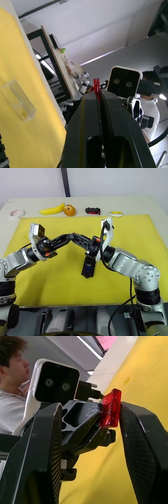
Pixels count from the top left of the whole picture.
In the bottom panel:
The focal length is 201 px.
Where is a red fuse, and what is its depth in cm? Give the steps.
Position in the image: (110, 407)
Edges: (108, 427), (113, 389)
Apparent span = √((113 - 108)² + (427 - 389)²) = 38 px
Actual span ≈ 1.9 cm
Depth = focal length × actual span / apparent span = 201 × 1.9 / 38 = 10.0 cm
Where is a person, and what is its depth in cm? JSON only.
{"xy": [7, 387], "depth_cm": 91.0}
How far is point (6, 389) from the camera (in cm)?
91.2
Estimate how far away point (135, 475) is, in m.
0.077
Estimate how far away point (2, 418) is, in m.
0.844
